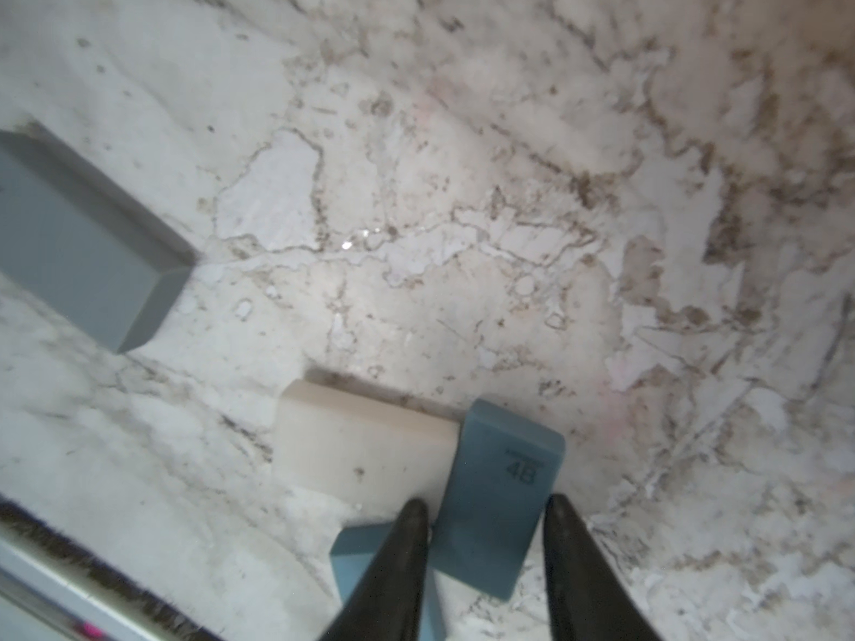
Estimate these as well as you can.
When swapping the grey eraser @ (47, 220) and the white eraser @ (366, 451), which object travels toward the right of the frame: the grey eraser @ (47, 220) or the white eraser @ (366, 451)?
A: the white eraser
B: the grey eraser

B

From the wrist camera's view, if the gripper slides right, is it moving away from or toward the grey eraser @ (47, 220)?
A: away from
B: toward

A

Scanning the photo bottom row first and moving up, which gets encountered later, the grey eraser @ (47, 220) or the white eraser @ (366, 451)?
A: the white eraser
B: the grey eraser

B

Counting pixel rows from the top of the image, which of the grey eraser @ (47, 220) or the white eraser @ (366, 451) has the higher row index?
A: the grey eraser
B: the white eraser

B

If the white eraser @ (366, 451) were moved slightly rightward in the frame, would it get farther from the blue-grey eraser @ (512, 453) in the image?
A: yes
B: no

B

